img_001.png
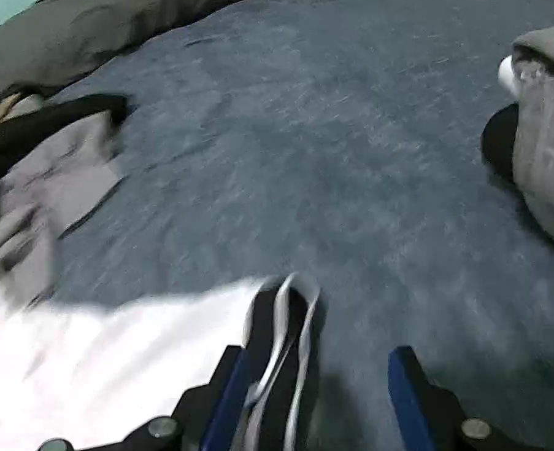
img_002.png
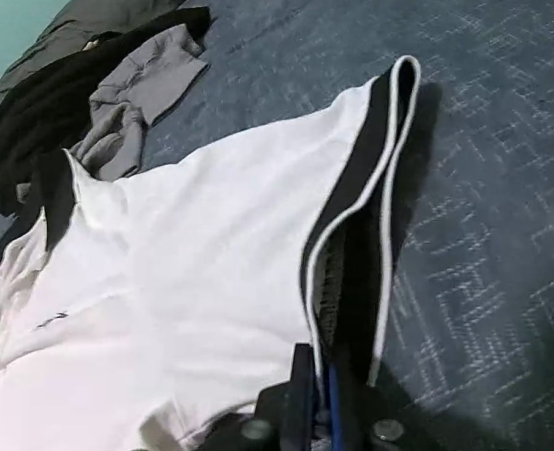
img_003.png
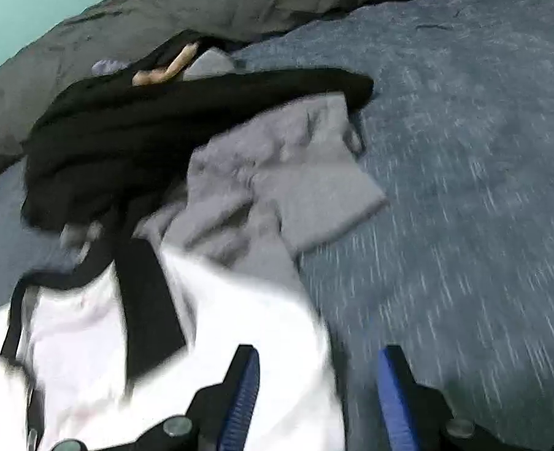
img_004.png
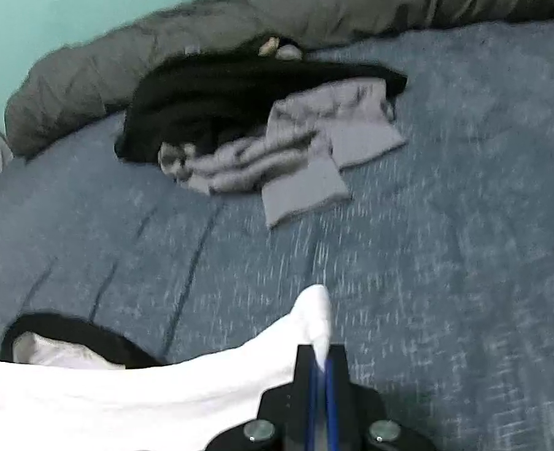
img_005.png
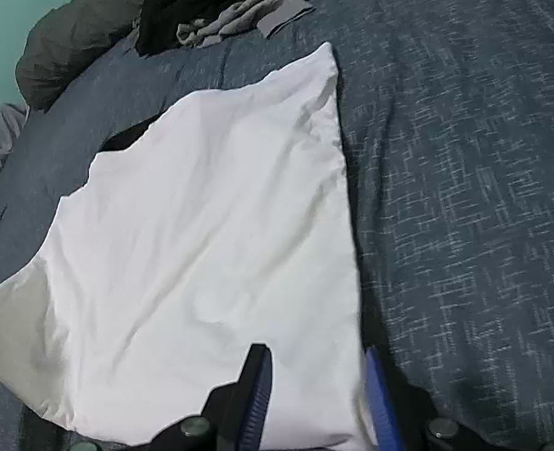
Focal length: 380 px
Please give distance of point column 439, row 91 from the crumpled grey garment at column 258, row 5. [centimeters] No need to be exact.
36 cm.
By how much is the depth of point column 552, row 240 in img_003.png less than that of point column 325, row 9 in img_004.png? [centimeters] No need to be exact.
46 cm.
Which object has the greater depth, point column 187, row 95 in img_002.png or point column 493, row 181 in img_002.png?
Point column 187, row 95 in img_002.png.
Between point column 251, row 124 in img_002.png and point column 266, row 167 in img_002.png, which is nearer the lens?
Point column 266, row 167 in img_002.png.
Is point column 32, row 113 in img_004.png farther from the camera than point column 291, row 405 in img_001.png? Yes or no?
Yes.
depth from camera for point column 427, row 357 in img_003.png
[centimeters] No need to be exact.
18 cm.
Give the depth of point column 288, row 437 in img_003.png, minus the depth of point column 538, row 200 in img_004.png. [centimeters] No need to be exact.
-8 cm.
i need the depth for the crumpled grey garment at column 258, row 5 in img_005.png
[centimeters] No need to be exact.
50 cm.
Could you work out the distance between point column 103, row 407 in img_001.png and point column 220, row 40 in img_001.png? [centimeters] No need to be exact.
51 cm.
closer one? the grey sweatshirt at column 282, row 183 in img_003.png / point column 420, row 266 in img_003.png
Point column 420, row 266 in img_003.png.
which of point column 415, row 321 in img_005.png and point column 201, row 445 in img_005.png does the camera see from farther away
Point column 415, row 321 in img_005.png.
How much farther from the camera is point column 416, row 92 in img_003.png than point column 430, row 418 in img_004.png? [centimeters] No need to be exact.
16 cm.
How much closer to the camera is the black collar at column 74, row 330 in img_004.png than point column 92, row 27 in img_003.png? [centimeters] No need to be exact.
34 cm.
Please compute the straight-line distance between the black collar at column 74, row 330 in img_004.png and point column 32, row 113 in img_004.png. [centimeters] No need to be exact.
88 cm.
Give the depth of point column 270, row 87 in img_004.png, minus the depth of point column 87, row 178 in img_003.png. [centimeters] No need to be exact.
12 cm.
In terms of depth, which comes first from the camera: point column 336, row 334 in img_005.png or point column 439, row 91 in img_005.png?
Point column 336, row 334 in img_005.png.
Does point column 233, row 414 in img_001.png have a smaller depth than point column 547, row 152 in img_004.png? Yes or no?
Yes.
